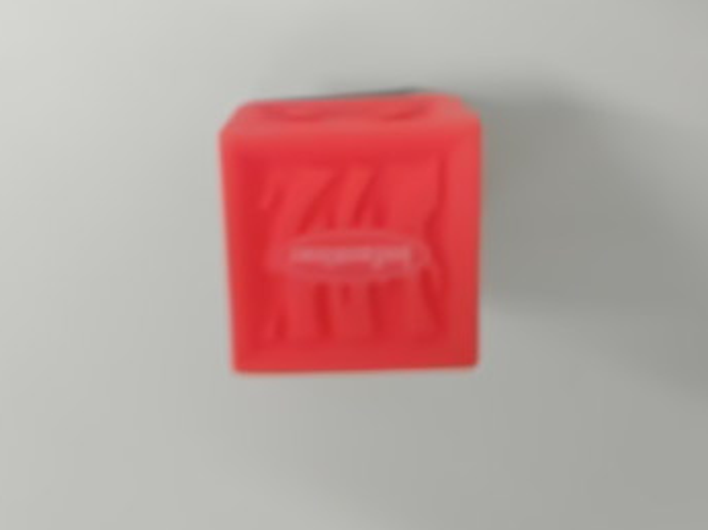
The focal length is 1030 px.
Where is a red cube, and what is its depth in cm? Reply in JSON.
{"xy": [350, 191], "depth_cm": 21.9}
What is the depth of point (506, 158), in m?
0.321
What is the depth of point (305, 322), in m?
0.226
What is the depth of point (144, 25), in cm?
31.1
